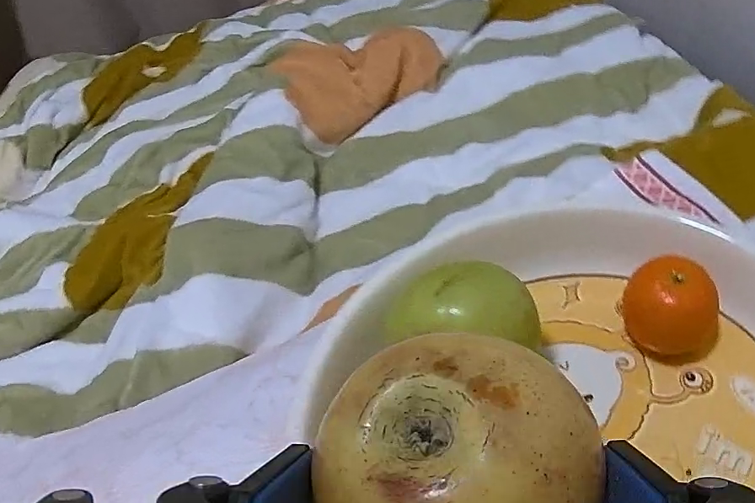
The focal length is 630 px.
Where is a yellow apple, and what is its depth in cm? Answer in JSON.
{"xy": [456, 452], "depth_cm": 11.8}
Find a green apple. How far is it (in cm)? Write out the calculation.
Location: (465, 296)
Edges: (394, 299), (536, 307)
Span in pixels = √((536 - 394)² + (307 - 299)²) = 142 px
Real span ≈ 4.8 cm
Depth = focal length · real span / span in pixels = 630 · 4.8 / 142 = 21.3 cm
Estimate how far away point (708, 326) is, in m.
0.223
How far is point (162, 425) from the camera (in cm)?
25.4
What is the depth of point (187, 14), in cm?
110.4
